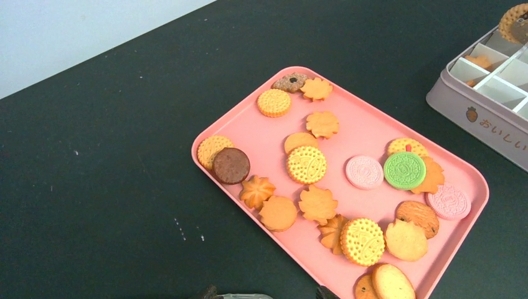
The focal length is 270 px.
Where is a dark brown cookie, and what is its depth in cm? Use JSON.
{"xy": [231, 165], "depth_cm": 31.8}
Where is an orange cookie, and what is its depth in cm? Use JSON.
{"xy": [321, 121], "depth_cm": 35.5}
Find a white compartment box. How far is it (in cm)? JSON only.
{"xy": [479, 96], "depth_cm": 31.3}
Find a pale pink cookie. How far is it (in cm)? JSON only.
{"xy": [449, 202], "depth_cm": 29.5}
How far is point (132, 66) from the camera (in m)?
0.461
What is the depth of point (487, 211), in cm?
29.4
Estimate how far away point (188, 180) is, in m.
0.339
